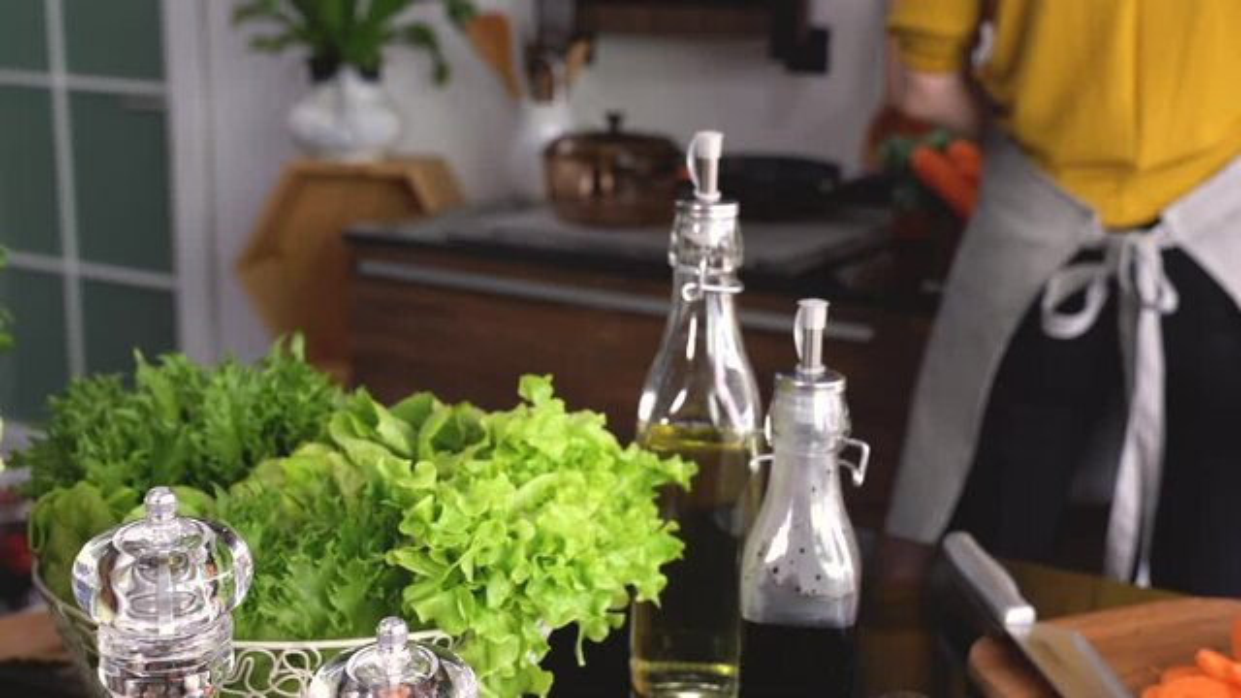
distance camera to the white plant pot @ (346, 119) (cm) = 420
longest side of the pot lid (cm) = 20
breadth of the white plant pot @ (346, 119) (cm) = 19
